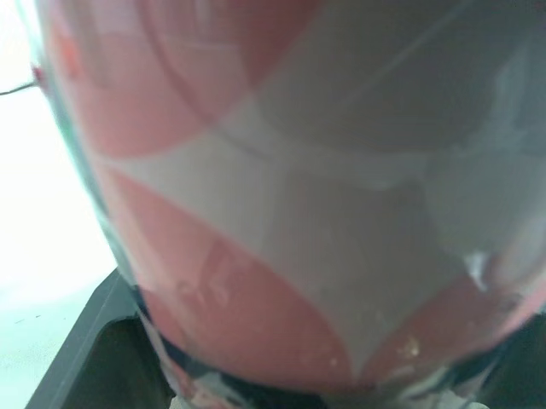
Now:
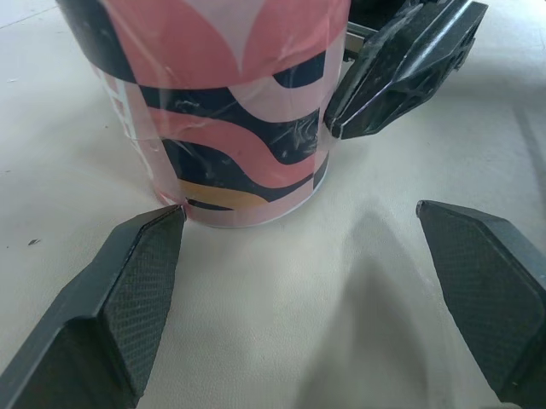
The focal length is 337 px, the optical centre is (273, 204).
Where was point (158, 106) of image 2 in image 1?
moved
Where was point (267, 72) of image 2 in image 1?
moved
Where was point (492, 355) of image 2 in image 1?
on the gripper
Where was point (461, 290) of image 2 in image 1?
on the gripper
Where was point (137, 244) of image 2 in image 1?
on the gripper
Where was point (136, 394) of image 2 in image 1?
on the gripper
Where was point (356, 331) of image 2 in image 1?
out of view
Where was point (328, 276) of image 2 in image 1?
out of view
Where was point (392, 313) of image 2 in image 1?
out of view
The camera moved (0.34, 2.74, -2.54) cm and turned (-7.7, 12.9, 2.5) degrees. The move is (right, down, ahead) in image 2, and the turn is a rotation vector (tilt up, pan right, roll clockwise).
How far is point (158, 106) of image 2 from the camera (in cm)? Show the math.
Match in image 1: it moved, so can't triangulate
Depth by eye ≈ 7.4 cm
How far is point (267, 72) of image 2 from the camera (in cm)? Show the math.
Match in image 1: it moved, so can't triangulate
Depth by eye ≈ 7.0 cm
